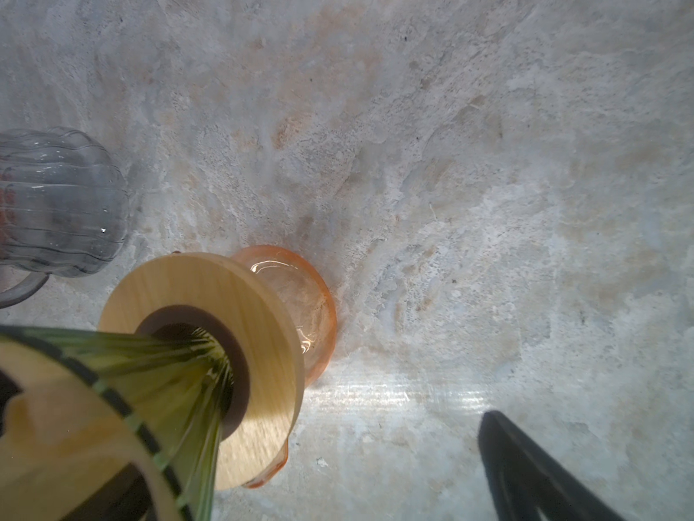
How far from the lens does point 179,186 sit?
9.13 inches

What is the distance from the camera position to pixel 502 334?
19.5cm

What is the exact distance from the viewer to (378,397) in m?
0.22

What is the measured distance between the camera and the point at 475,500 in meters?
0.21

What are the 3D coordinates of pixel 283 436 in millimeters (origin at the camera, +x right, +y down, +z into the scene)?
(-26, 68, 120)

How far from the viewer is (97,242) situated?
0.717 feet

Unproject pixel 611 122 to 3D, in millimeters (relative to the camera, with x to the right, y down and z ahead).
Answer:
(154, -75, 171)

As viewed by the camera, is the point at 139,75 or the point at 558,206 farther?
the point at 139,75

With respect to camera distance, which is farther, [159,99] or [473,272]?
[159,99]

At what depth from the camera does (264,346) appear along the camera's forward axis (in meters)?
0.12

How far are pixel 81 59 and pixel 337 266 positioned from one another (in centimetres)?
26.6

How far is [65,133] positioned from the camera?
0.21 metres

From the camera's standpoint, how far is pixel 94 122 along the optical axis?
0.24 metres

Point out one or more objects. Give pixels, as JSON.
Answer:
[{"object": "grey glass carafe", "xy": [53, 203]}, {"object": "green glass dripper", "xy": [161, 361]}, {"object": "tan paper coffee filter", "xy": [63, 433]}]

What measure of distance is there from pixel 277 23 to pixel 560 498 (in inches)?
10.47

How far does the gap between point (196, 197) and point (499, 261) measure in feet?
0.74

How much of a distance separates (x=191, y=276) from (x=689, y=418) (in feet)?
0.95
